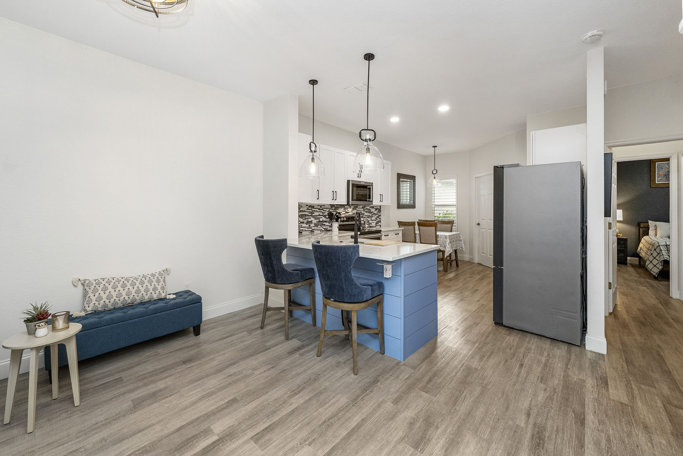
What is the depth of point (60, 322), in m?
1.73
